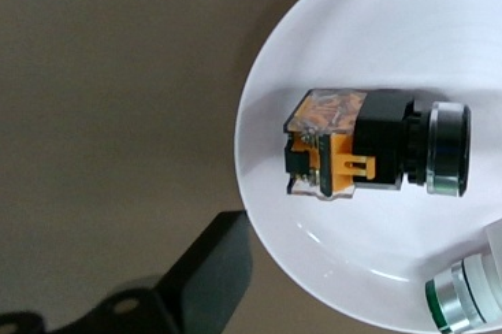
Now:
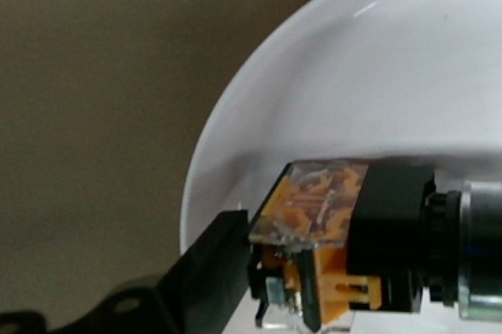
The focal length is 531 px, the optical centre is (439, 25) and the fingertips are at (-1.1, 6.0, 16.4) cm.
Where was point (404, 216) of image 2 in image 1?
[391, 119]
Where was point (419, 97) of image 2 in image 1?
[405, 46]
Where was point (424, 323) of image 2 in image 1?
[404, 201]
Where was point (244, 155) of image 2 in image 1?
[278, 88]
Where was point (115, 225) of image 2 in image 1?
[184, 137]
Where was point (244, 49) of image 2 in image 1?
[281, 9]
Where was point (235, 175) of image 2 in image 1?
[273, 97]
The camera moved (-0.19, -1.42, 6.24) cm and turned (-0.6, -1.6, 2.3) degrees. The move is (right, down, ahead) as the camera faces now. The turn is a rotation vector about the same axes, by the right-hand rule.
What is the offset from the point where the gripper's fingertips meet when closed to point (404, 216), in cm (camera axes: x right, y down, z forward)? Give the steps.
Same point in image 1: (391, 119)
Lens distortion: small
Without the rotation = (391, 119) rotated by (0.6, 1.6, -2.3) degrees = (410, 115)
Parallax in y = 115 - 216 = -101 px
Pixels from centre = 115 - 25 = 90 px
Depth = (focal length * move down - pixels from centre * move ahead) / parallax = (531 * (-1.42) - 90 * 6.24) / (-101) = (-754.02 - 561.6) / (-101) = -1315.62 / (-101) = 13.0 cm
Right of the camera = (x - centre x) * depth / focal length = (404 - 439) * 13.0 / 531 = -0.9 cm
Down from the camera = (y - centre y) * depth / focal length = (216 - 25) * 13.0 / 531 = 4.7 cm
Offset = (right, down, depth) - fingertips = (-0.9, 4.7, 13.0) - (-1.1, 6.0, 16.4) = (0.2, -1.3, -3.4) cm
Between the fingers? maybe
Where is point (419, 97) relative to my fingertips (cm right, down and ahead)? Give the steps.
Same point in image 1: (405, 46)
Lens distortion: small
Without the rotation = (405, 46) rotated by (0.6, 1.6, -2.3) degrees = (421, 41)
Parallax in y = 41 - 97 = -56 px
Pixels from centre = 41 - 25 = 16 px
Depth = (focal length * move down - pixels from centre * move ahead) / parallax = (531 * (-1.42) - 16 * 6.24) / (-56) = (-754.02 - 99.84) / (-56) = -853.86 / (-56) = 15.2 cm
Right of the camera = (x - centre x) * depth / focal length = (419 - 439) * 15.2 / 531 = -0.6 cm
Down from the camera = (y - centre y) * depth / focal length = (97 - 25) * 15.2 / 531 = 2.1 cm
Offset = (right, down, depth) - fingertips = (-0.6, 2.1, 15.2) - (-1.1, 6.0, 16.4) = (0.5, -3.9, -1.2) cm
Between the fingers? no
